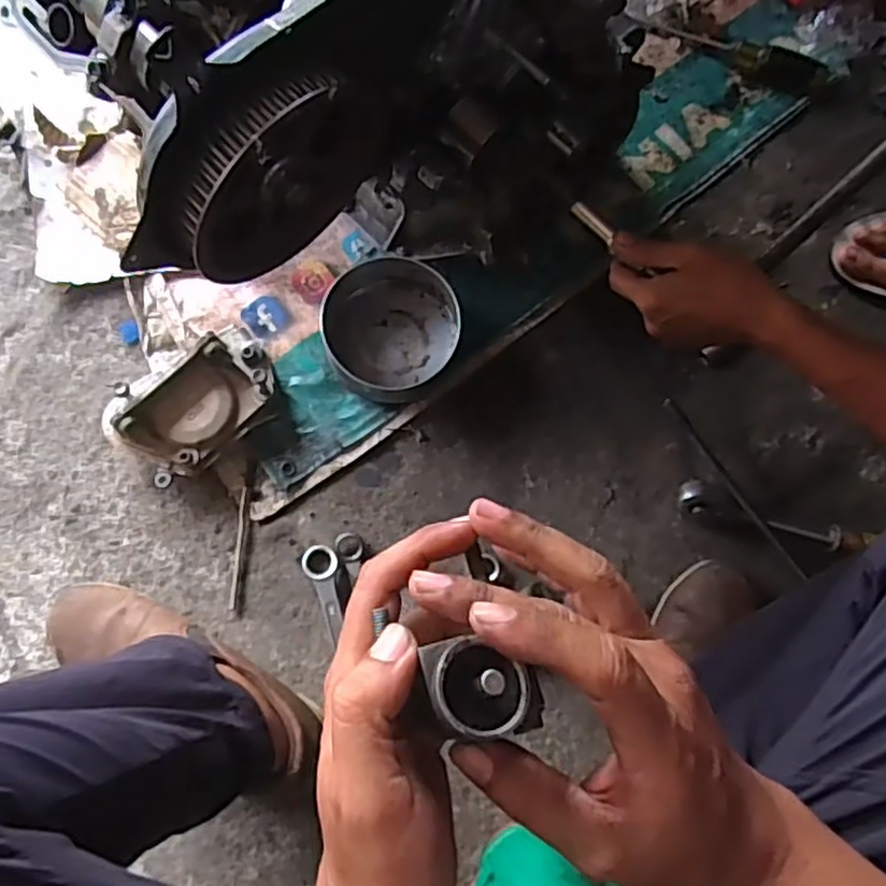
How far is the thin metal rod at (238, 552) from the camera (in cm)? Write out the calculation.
Edges: (246, 486), (234, 616)
Physical size ~ 13.4 cm
Size in pixels = sqrt((246 - 234)**2 + (616 - 486)**2) = 131 px
Focal length ~ 730 px
Depth = focal length * physical size / size in pixels = 730 * 13.4 / 131 = 74.7 cm
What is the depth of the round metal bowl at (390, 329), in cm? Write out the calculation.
Edges: (390, 255), (390, 404)
Physical size ~ 16.0 cm
Size in pixels = 404 - 255 = 149 px
Depth = focal length * physical size / size in pixels = 730 * 16.0 / 149 = 78.4 cm
